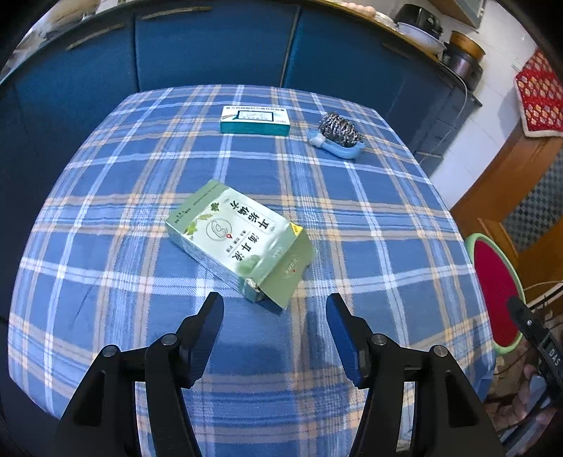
(1) The green medicine box seen at x=243, y=242 — depth? No need to be exact.
Solution: 14 centimeters
(2) 10 centimeters: is the green medicine box seen at x=243, y=242 wider than that? (Y/N)
Solution: N
